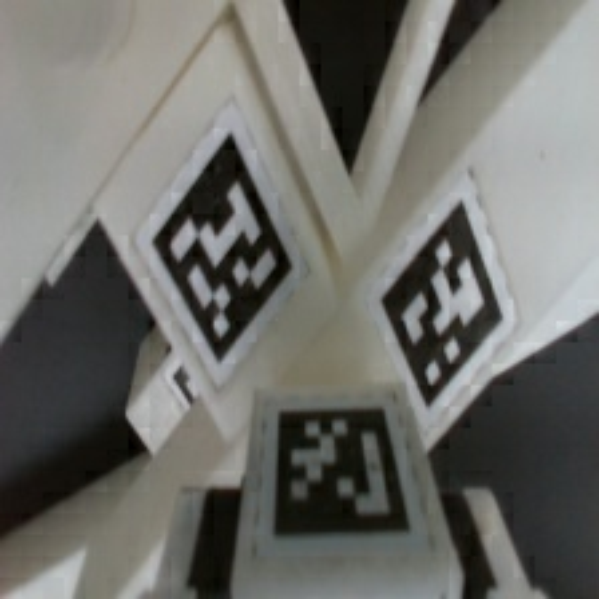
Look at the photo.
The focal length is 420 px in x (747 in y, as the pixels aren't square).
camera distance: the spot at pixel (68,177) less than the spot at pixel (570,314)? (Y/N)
Y

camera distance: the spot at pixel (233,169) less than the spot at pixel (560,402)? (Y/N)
Y

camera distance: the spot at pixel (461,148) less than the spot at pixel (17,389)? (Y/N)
Y

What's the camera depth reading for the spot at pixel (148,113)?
I'd say 7.8 cm.

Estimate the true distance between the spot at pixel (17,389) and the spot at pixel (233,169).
I get 16.9 cm.

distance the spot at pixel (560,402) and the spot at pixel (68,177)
Estimated: 22.8 cm.

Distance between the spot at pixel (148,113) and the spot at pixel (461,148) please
Close to 6.1 cm.

